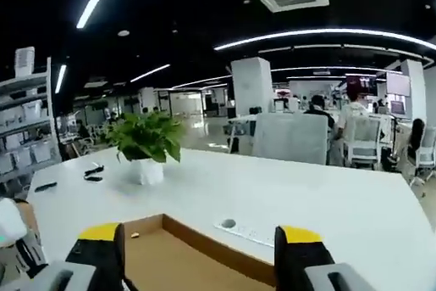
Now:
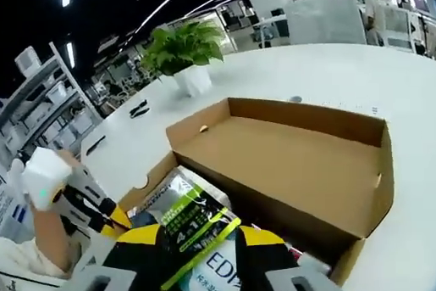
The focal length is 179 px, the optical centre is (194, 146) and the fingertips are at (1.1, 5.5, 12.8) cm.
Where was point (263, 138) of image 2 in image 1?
[177, 262]
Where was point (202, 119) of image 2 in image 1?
[136, 226]
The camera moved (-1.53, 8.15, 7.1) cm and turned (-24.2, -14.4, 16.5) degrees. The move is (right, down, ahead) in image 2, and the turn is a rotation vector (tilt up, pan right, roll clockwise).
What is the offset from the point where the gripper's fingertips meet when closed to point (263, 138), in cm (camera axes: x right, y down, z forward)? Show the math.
Same point in image 1: (177, 262)
Lens distortion: too large to triangulate
Depth by eye ≈ 25.4 cm
Right of the camera ≈ 10.3 cm
Down from the camera ≈ -1.2 cm
Offset = (right, down, depth) - fingertips = (10.3, -1.2, 25.4) - (1.1, 5.5, 12.8) = (9.2, -6.7, 12.6) cm
If I closed now, would that point be between the fingertips? no
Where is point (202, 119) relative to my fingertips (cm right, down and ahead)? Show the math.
Same point in image 1: (136, 226)
Lens distortion: too large to triangulate
Depth by eye ≈ 33.4 cm
Right of the camera ≈ 1.5 cm
Down from the camera ≈ -5.2 cm
Offset = (right, down, depth) - fingertips = (1.5, -5.2, 33.4) - (1.1, 5.5, 12.8) = (0.4, -10.7, 20.6) cm
If I closed now, would that point be between the fingertips? no
